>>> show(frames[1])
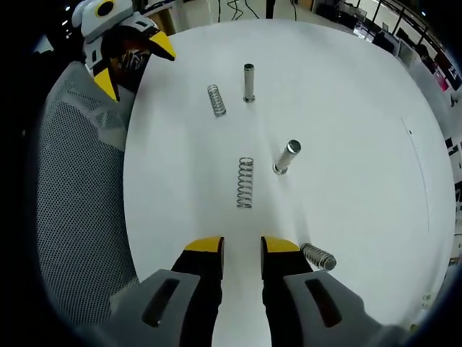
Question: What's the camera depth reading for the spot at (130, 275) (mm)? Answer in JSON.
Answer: {"answer_mm": 145}

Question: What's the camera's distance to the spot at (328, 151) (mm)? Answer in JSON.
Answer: {"answer_mm": 170}

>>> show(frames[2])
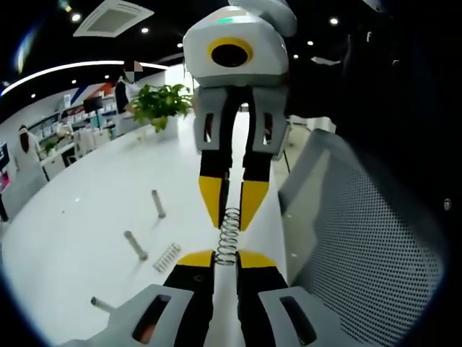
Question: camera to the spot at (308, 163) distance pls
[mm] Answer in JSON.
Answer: {"answer_mm": 265}

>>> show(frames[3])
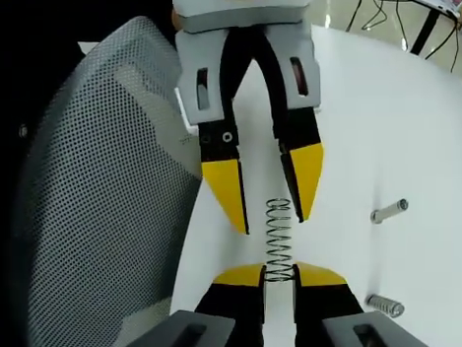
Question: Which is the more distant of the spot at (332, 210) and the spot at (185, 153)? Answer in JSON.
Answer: {"answer": "spot at (185, 153)"}

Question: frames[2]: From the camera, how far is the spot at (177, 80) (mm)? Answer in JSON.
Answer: {"answer_mm": 4227}

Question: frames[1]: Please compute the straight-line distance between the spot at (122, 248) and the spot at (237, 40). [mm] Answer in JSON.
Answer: {"answer_mm": 462}

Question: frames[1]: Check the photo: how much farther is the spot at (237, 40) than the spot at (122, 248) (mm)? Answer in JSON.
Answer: {"answer_mm": 102}

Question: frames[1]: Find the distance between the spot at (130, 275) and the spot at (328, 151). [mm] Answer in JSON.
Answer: {"answer_mm": 329}

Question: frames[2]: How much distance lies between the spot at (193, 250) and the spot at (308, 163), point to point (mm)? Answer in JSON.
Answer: {"answer_mm": 255}

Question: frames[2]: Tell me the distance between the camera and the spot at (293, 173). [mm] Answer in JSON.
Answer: {"answer_mm": 310}

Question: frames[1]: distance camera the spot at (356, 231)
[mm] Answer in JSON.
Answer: {"answer_mm": 138}

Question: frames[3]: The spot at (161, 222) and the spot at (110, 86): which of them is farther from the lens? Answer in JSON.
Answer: {"answer": "spot at (161, 222)"}

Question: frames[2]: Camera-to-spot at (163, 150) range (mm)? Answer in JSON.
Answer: {"answer_mm": 626}

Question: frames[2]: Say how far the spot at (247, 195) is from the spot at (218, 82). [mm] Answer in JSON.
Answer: {"answer_mm": 100}

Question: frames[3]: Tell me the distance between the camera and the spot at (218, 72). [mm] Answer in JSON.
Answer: {"answer_mm": 111}

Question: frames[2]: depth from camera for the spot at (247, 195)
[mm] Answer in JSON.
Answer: {"answer_mm": 121}

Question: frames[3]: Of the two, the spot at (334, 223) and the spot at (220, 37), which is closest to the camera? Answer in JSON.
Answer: {"answer": "spot at (220, 37)"}

